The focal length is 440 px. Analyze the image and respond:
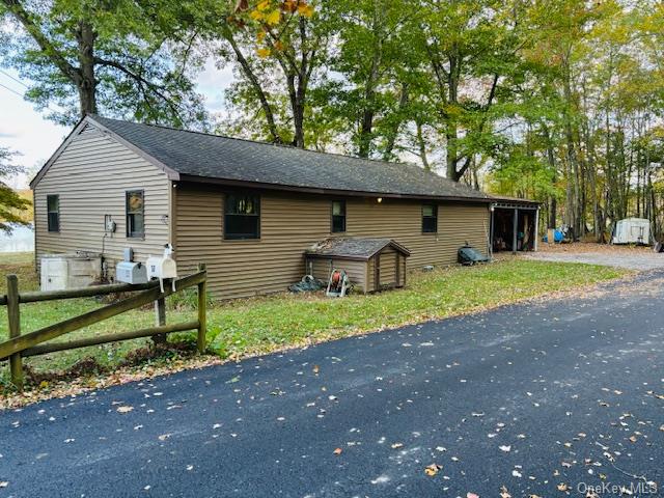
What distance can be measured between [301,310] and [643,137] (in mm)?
30089

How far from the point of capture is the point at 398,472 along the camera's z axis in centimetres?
294

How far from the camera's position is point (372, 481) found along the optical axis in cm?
283

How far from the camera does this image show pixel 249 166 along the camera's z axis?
11.6m

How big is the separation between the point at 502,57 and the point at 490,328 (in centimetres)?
2180

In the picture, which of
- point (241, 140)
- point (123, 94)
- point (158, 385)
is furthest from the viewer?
point (123, 94)

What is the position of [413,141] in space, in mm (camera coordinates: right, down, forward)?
(5323, -7019, 28672)

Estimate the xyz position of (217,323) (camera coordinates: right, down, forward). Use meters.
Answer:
(-1.92, 1.24, 7.34)

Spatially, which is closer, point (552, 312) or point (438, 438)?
point (438, 438)

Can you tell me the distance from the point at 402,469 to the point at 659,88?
30513 millimetres

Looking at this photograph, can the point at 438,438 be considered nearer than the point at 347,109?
Yes

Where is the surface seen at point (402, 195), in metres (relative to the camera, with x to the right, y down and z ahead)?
(2.35, -1.79, 14.73)

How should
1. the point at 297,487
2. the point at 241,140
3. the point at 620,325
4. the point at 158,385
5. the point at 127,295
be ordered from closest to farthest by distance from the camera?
the point at 297,487 → the point at 158,385 → the point at 620,325 → the point at 127,295 → the point at 241,140

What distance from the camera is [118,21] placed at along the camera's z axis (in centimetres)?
1409

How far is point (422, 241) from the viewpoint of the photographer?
53.6ft

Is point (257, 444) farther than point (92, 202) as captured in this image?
No

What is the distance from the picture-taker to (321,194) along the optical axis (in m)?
12.6

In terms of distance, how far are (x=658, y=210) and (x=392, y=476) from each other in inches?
1605

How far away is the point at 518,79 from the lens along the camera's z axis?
24.6 meters

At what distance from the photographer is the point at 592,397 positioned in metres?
4.23

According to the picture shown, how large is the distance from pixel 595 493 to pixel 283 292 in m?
9.53

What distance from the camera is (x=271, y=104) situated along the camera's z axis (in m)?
27.1

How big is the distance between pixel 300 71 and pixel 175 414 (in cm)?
2364
